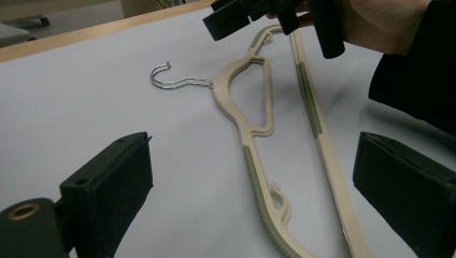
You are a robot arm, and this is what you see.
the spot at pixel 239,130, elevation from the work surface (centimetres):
0.0
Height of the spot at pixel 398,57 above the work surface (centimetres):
7.0
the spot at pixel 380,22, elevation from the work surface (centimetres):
10.0
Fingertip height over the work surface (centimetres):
8.9
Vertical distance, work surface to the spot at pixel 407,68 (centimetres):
7.0
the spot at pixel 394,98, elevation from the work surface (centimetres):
3.8
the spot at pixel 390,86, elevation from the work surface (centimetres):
4.8
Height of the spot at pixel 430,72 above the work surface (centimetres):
7.4
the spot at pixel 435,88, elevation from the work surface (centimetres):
6.3
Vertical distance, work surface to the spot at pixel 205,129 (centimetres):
0.0
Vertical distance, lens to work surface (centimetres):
17.4
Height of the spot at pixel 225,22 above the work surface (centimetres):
9.1
